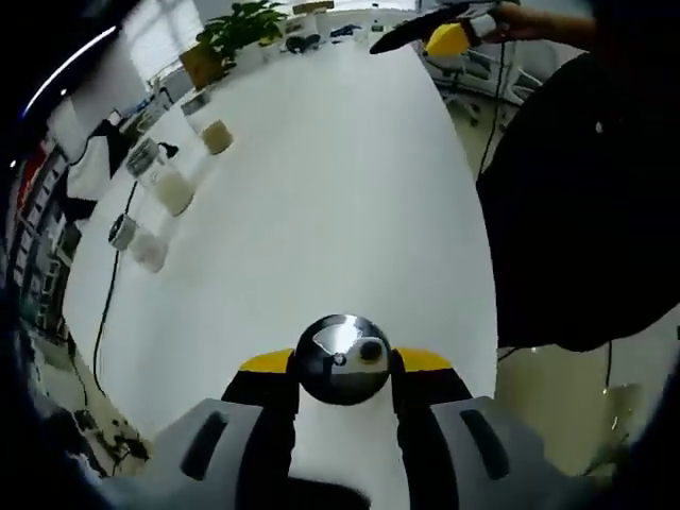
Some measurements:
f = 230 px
**Tell me: the surface at (x=281, y=276) or the surface at (x=274, y=81), which is nearer the camera?**
surface at (x=281, y=276)

**Is the surface at (x=238, y=194) nearer to the camera than the surface at (x=341, y=398), or the other way round?**
surface at (x=341, y=398)

**How much depth separates the surface at (x=441, y=215) from the surface at (x=463, y=115) in mm? Leave out the unit.**
1291

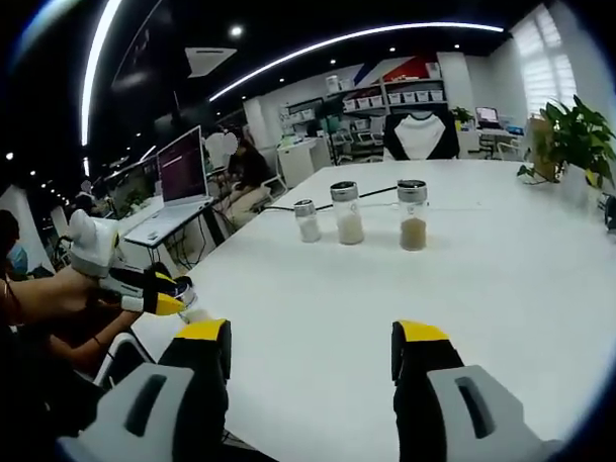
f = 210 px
**Tell me: the surface at (x=420, y=149) or the surface at (x=329, y=131), which is nearer the camera?**
surface at (x=420, y=149)

**Is the surface at (x=228, y=292) nearer to the camera than the surface at (x=135, y=175), or the other way round?**
surface at (x=228, y=292)

**How much depth separates the surface at (x=484, y=176) from the surface at (x=231, y=212) in mm? Leave out the unit.**
1422

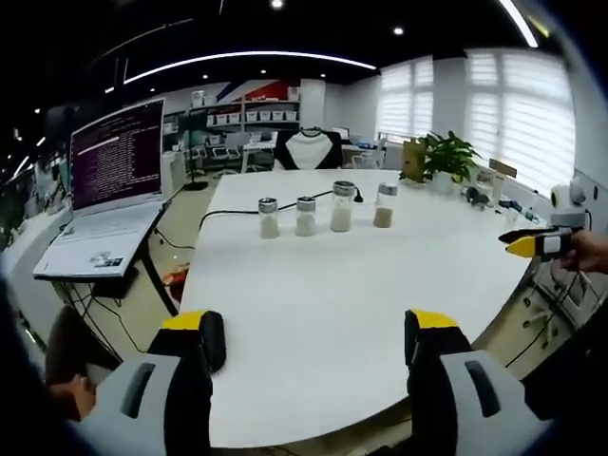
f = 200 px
**Tell me: the surface at (x=180, y=213) or the surface at (x=338, y=156), which is nearer the camera?**
surface at (x=338, y=156)

**Is the surface at (x=195, y=352) nearer to the camera than the surface at (x=234, y=388), or the other way round?**
surface at (x=195, y=352)

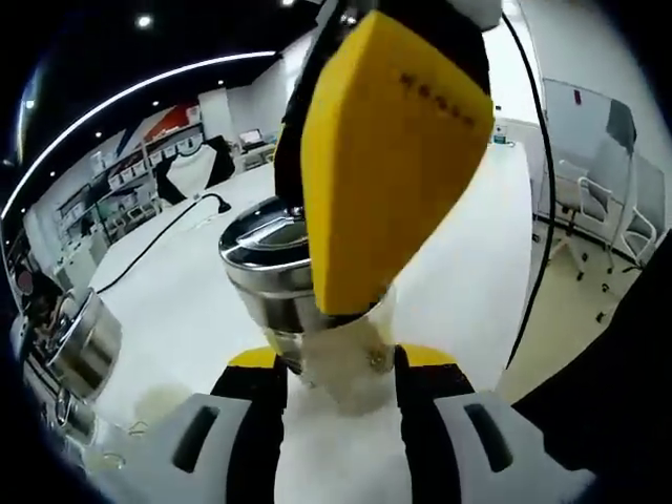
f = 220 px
**Tell me: the surface at (x=460, y=356) or the surface at (x=242, y=84), which is nearer the camera?**
surface at (x=460, y=356)

**Is the surface at (x=235, y=210) nearer to the camera than the surface at (x=227, y=118), or the other way round?**
surface at (x=235, y=210)

